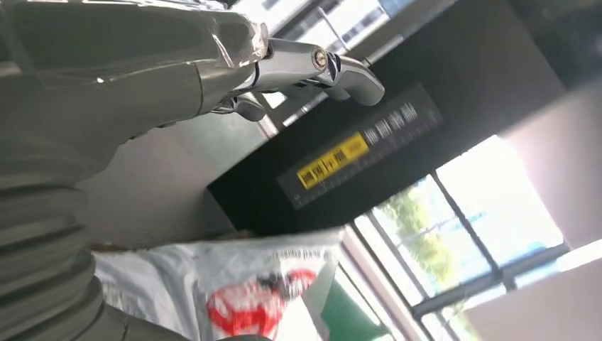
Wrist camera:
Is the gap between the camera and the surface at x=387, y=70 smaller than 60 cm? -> Yes.
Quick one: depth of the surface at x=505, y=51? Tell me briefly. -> The surface at x=505, y=51 sits about 32.1 cm away.
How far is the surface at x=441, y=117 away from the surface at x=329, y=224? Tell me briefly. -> ~19.2 cm
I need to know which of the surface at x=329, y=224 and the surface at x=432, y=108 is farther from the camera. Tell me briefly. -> The surface at x=329, y=224, it's more distant.
